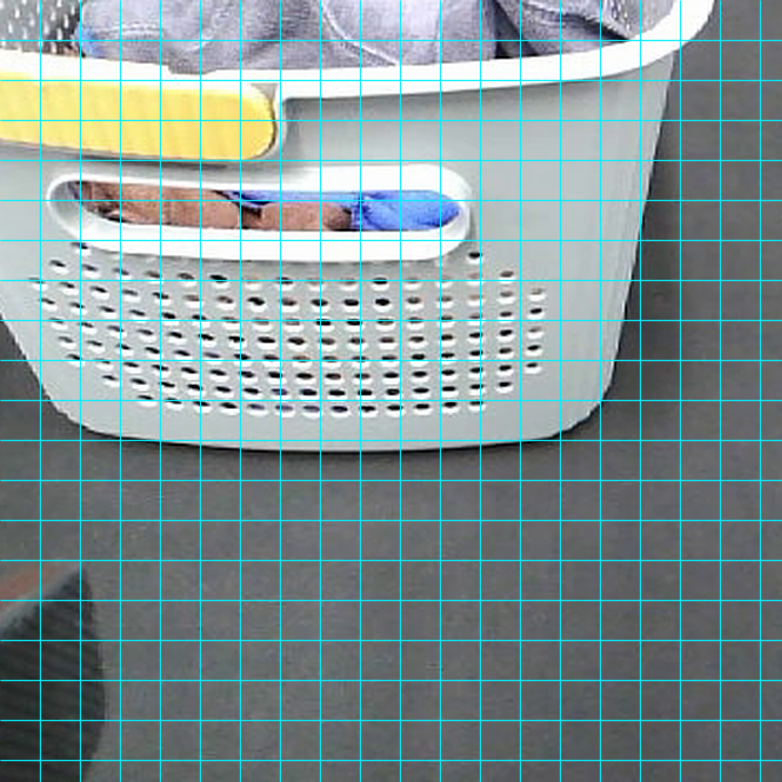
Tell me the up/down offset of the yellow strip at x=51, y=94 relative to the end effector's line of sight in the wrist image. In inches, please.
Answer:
Up: 1.4 in
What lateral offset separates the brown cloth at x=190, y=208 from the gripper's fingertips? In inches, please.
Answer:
Left: 5.1 in
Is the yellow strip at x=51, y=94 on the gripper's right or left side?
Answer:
Left
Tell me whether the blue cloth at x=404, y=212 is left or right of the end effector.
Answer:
Left
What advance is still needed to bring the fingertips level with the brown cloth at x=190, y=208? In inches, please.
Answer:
~12.8 in
